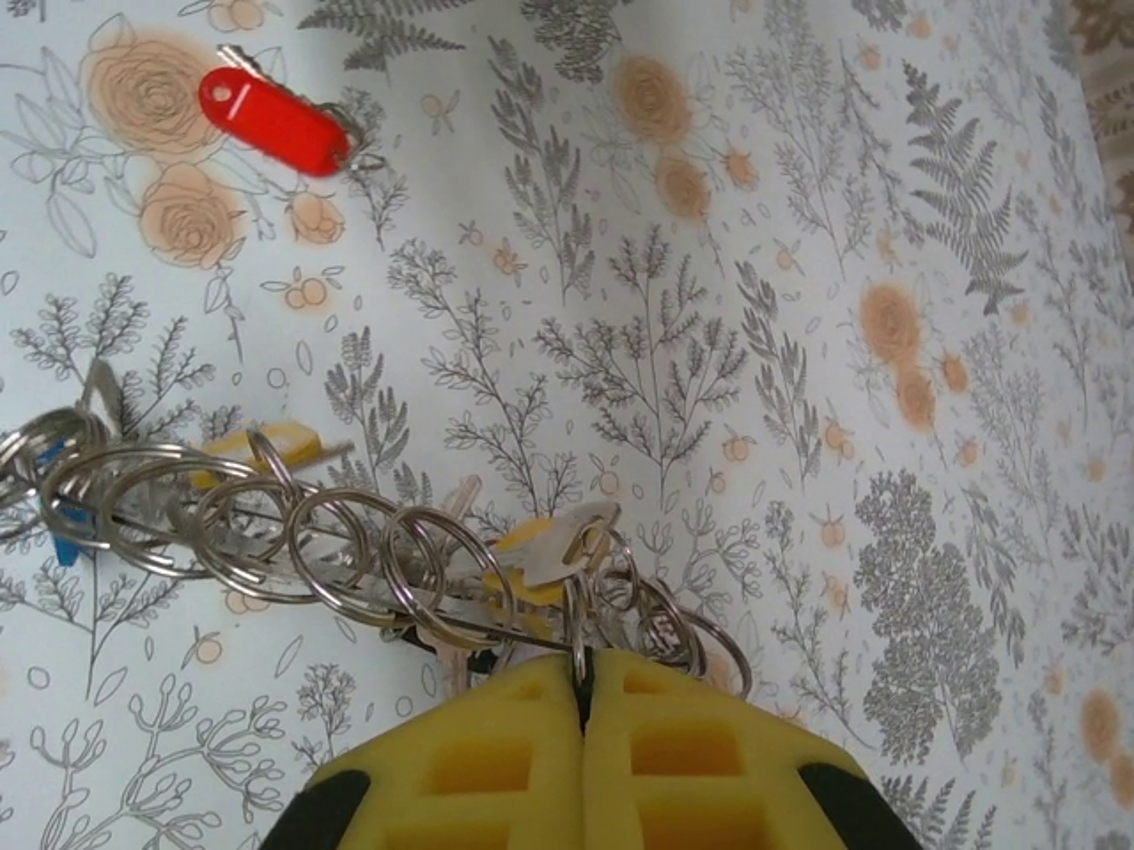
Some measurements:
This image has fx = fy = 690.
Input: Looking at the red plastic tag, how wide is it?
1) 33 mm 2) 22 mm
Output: 2
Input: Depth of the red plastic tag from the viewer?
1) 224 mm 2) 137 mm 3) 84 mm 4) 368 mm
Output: 1
